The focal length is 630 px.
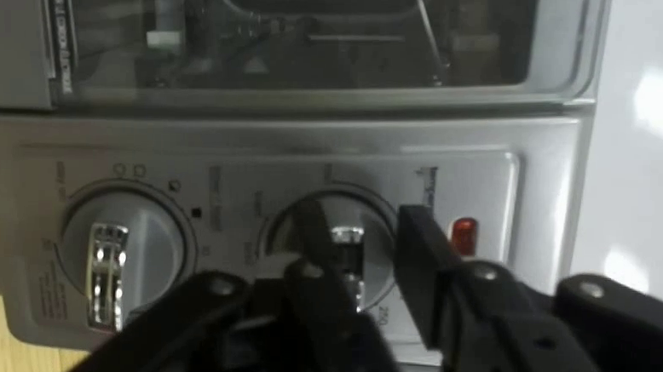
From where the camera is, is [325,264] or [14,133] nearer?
[325,264]

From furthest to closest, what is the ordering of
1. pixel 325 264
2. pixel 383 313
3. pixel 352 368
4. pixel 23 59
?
pixel 383 313, pixel 23 59, pixel 325 264, pixel 352 368

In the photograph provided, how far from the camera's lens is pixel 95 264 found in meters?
0.169

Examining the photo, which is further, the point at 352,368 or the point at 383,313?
the point at 383,313

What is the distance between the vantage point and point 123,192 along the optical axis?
6.97 inches

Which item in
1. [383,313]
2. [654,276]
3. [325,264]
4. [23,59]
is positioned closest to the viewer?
[325,264]

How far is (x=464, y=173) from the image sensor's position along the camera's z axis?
19.0cm

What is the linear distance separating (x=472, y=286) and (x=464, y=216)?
0.068 metres

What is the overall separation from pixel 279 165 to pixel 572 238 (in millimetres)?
96

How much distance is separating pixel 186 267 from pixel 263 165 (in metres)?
0.039

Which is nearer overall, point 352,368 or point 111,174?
point 352,368

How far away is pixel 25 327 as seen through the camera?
193 mm

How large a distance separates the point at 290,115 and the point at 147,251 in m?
0.057

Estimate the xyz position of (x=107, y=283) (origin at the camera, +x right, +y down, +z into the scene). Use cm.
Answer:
(-6.2, 2.7, 16.9)

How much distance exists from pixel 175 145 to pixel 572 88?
0.117 metres

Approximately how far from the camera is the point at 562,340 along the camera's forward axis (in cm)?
10.4

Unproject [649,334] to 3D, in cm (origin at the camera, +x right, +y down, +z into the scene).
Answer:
(5.4, 2.5, 11.6)

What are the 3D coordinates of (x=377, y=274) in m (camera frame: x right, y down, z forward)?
(0.013, 0.026, 0.189)

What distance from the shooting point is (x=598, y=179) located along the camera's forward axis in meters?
0.683

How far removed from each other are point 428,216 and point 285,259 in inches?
1.66

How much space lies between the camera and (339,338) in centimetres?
10.0

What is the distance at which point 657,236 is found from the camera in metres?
0.700

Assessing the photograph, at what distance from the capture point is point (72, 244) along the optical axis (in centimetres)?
17.8
